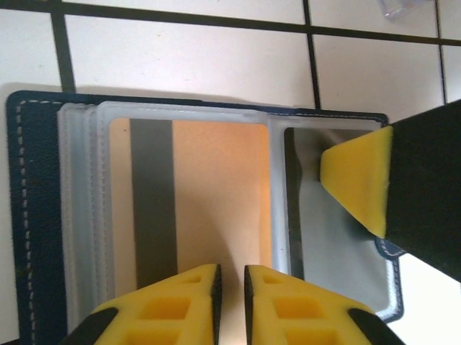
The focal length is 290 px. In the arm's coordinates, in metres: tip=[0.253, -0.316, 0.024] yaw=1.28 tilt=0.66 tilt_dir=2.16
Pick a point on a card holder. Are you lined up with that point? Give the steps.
Card holder: at (16, 215)
Spot straight below the gripper: (227, 273)
Gap right in the image ≈ -0.062 m
Gap up in the image ≈ 0.021 m
Image right, in the arm's axes = (cos(yaw), sin(yaw)) = (cos(1.28), sin(1.28)) = (0.287, 0.958)
Image up, in the arm's axes = (-sin(yaw), cos(yaw)) = (-0.958, 0.287)
Move = gap right · image right + gap up · image up = -0.062 · (0.287, 0.958) + 0.021 · (-0.958, 0.287) = (-0.038, -0.053) m
Goal = tip + move = (0.253, -0.316) + (-0.038, -0.053) = (0.215, -0.369) m
Length of the move = √((-0.038)² + (-0.053)²) = 0.065 m
Lined up (within 0.02 m)? 0.065 ≥ 0.02, so no
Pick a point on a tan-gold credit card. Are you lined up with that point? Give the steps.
Tan-gold credit card: at (209, 201)
Spot straight below the gripper: (227, 273)
Gap right in the image ≈ -0.006 m
Gap up in the image ≈ 0.024 m
Image right, in the arm's axes = (cos(yaw), sin(yaw)) = (cos(1.28), sin(1.28)) = (0.287, 0.958)
Image up, in the arm's axes = (-sin(yaw), cos(yaw)) = (-0.958, 0.287)
Move = gap right · image right + gap up · image up = -0.006 · (0.287, 0.958) + 0.024 · (-0.958, 0.287) = (-0.025, 0.001) m
Goal = tip + move = (0.253, -0.316) + (-0.025, 0.001) = (0.228, -0.315) m
Length of the move = √((-0.025)² + 0.001²) = 0.025 m
Lined up (within 0.02 m)? 0.025 ≥ 0.02, so no
